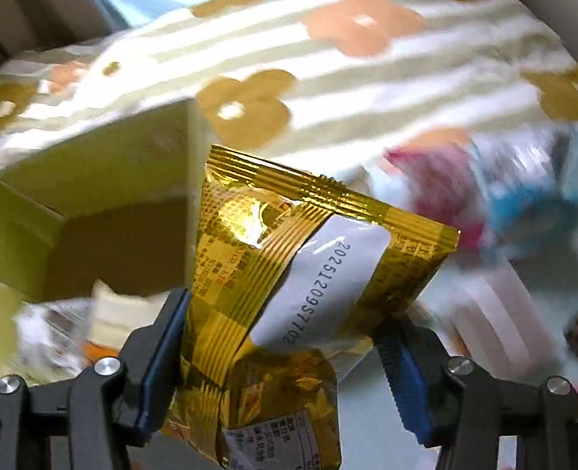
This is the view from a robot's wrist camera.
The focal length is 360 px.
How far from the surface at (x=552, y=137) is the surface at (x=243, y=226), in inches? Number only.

12.1

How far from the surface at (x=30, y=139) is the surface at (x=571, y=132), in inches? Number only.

47.9

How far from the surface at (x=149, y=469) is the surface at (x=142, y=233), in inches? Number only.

10.0

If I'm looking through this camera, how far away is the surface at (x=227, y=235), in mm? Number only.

87

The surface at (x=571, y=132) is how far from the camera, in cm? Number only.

26.3

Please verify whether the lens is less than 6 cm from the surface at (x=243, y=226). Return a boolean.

False

